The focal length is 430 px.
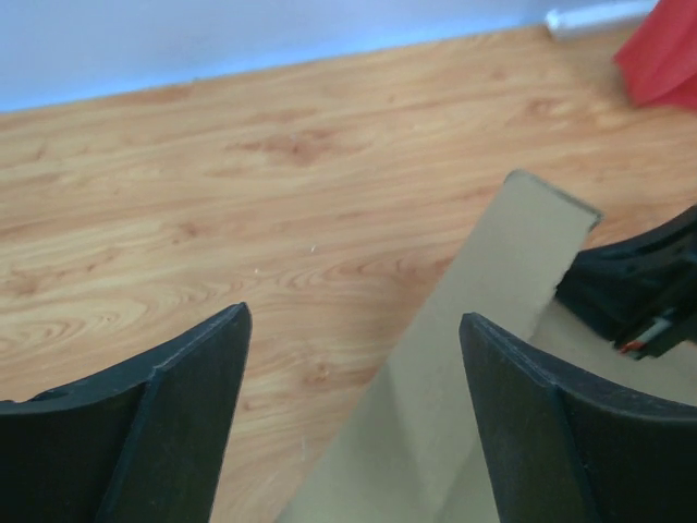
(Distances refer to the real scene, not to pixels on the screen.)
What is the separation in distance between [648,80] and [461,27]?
25.5cm

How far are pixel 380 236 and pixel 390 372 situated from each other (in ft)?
0.827

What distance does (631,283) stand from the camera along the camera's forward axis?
0.281 m

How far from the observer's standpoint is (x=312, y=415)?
390 mm

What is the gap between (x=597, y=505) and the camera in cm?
6.7

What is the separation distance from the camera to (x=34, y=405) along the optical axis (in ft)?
0.204

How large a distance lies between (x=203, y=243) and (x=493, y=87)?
418mm

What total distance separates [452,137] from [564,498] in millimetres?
497

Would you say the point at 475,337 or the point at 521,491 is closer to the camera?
the point at 521,491

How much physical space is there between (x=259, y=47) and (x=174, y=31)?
4.26 inches

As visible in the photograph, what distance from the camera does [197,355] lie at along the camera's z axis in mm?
103

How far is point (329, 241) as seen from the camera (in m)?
0.468

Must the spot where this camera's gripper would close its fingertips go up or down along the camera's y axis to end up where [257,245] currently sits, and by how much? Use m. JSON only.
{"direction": "up", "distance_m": 0.040}

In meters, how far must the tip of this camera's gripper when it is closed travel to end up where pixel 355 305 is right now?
0.286

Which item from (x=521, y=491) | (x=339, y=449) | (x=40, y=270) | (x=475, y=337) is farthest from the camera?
(x=40, y=270)

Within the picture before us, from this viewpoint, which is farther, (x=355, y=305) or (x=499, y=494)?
(x=355, y=305)

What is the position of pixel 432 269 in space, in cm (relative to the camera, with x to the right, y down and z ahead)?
(8.2, 0.4, 44.8)

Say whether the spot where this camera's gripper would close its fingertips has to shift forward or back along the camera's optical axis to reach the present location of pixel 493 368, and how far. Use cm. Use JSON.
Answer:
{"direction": "back", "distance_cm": 3.8}

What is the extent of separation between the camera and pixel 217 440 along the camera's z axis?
0.387 ft

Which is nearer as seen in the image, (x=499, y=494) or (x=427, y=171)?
(x=499, y=494)

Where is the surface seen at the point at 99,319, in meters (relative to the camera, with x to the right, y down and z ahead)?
(-0.268, 0.057, 0.441)

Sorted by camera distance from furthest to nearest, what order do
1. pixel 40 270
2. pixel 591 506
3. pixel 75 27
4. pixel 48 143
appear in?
pixel 48 143, pixel 75 27, pixel 40 270, pixel 591 506

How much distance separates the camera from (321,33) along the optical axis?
579 mm

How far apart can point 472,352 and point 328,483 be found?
129mm

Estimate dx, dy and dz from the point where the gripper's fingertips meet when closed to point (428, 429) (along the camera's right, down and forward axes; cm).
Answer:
(3.9, 6.7, 7.0)

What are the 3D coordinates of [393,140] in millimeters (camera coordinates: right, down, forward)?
(48, -155, 525)

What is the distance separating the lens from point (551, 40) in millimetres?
589
